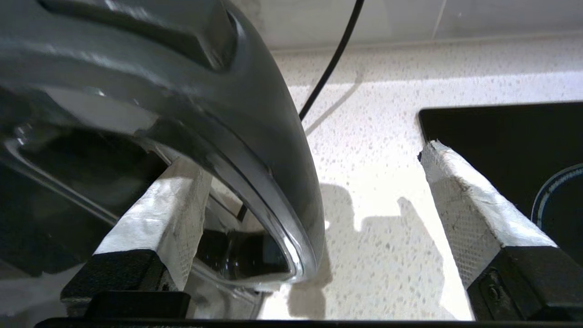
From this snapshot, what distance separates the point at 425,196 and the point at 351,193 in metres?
0.070

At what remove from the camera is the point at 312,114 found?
35.3 centimetres

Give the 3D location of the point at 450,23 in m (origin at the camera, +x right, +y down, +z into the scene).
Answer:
(0.162, -0.148, 0.300)

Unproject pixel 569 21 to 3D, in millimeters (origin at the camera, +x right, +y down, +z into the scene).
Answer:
(282, -149, 299)

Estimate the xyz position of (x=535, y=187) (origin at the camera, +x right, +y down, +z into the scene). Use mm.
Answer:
(230, 19, 277)

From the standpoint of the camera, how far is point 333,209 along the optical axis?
28.5cm

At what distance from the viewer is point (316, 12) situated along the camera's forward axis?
0.951ft

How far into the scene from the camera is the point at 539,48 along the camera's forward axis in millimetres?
330

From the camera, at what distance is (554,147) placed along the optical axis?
299 millimetres

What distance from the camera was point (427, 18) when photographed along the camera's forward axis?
29.5 cm

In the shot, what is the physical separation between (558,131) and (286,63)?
0.987 ft

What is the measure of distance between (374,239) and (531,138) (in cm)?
20.5

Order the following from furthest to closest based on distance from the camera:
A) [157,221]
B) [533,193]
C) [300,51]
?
[300,51], [533,193], [157,221]

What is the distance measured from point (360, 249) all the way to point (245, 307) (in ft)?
0.356

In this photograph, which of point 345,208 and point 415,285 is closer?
point 415,285

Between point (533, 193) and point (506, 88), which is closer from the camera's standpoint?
point (533, 193)

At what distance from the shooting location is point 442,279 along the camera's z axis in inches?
9.48

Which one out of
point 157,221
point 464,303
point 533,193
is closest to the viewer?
point 157,221

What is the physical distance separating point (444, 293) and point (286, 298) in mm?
128

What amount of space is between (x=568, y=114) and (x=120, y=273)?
0.430m

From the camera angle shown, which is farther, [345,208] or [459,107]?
[459,107]

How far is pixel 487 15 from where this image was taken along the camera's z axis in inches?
11.53

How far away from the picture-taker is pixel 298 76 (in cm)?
34.8
